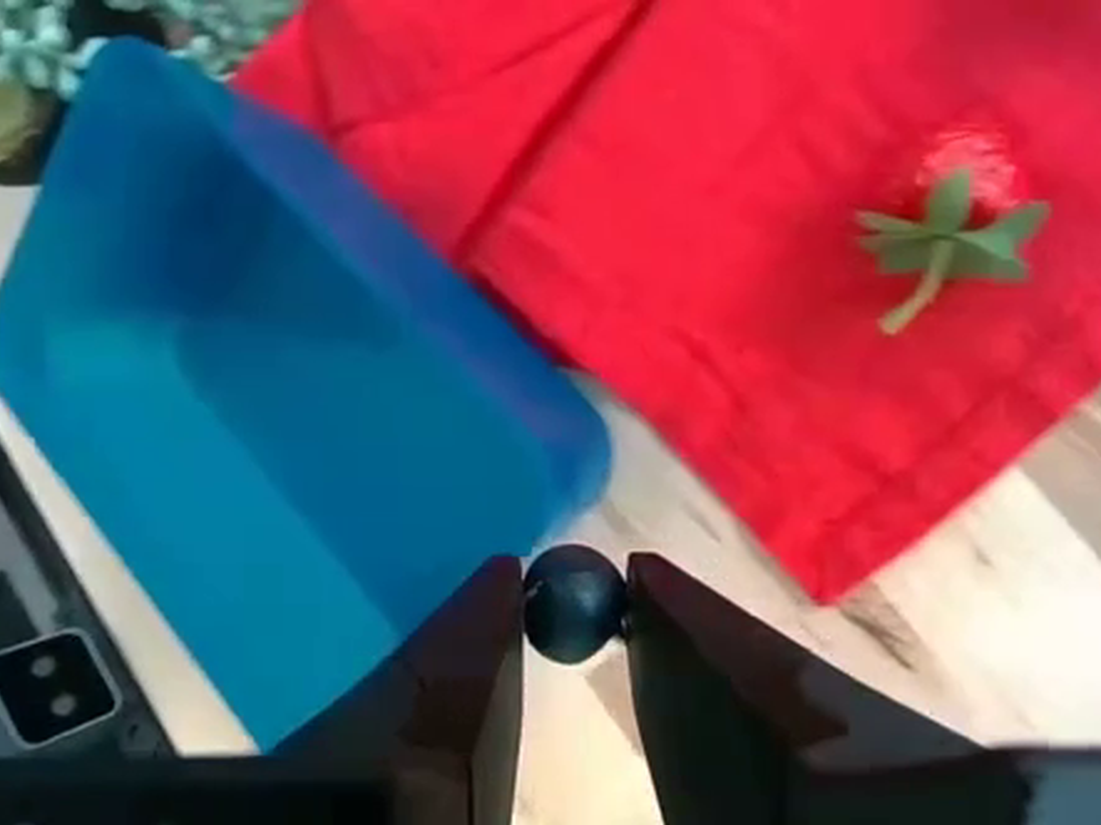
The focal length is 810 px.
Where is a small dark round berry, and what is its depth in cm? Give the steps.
Pixel: (572, 605)
Edge pixels: (575, 545), (575, 664)
Size in the image = 664 - 545 = 119 px
Physical size ≈ 1.5 cm
Distance = focal length · physical size / size in the image = 810 · 1.5 / 119 = 10.2 cm
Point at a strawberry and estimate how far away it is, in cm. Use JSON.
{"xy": [953, 207], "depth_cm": 16.8}
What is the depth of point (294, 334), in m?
0.29
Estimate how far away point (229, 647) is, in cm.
24.4
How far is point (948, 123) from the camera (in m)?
0.19
